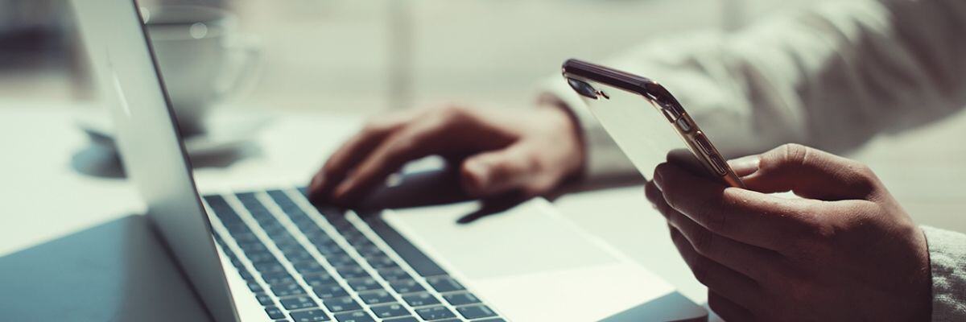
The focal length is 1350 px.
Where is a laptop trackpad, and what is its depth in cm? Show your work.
Position in the image: (499, 240)
Edges: (385, 219), (617, 261)
Size in the image = sqrt((617 - 385)**2 + (261 - 219)**2) = 236 px
Physical size ~ 13.9 cm
Distance = focal length * physical size / size in the image = 1350 * 13.9 / 236 = 79.5 cm
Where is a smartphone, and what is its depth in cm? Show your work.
Position in the image: (646, 121)
Edges: (563, 63), (743, 187)
Size in the image = sqrt((743 - 563)**2 + (187 - 63)**2) = 219 px
Physical size ~ 10.7 cm
Distance = focal length * physical size / size in the image = 1350 * 10.7 / 219 = 66.0 cm
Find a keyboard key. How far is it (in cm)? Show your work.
Position in the image: (404, 248)
Edges: (361, 214), (443, 274)
Size in the image = sqrt((443 - 361)**2 + (274 - 214)**2) = 102 px
Physical size ~ 5.9 cm
Distance = focal length * physical size / size in the image = 1350 * 5.9 / 102 = 78.1 cm
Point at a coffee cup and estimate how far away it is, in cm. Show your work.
Position in the image: (199, 59)
Edges: (183, 6), (204, 130)
Size in the image = sqrt((204 - 183)**2 + (130 - 6)**2) = 126 px
Physical size ~ 9.4 cm
Distance = focal length * physical size / size in the image = 1350 * 9.4 / 126 = 100.7 cm
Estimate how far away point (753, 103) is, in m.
0.993
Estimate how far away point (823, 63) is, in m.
0.994
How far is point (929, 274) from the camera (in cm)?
68.6
